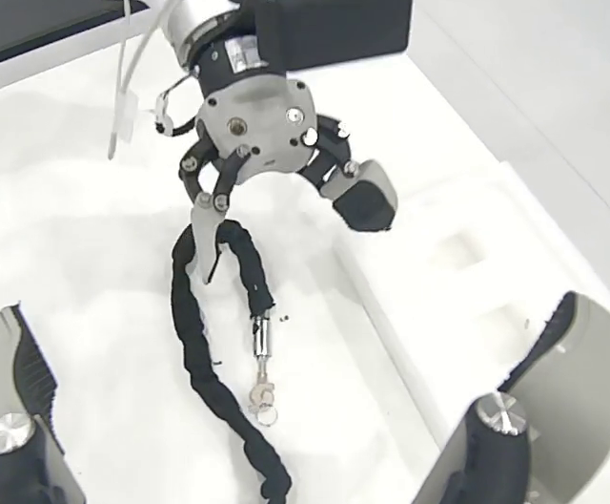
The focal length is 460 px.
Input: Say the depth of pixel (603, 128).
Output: 1383 millimeters
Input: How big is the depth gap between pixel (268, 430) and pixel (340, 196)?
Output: 93 millimeters
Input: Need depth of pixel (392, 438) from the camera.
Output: 418 millimeters
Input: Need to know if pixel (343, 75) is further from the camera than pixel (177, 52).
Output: yes
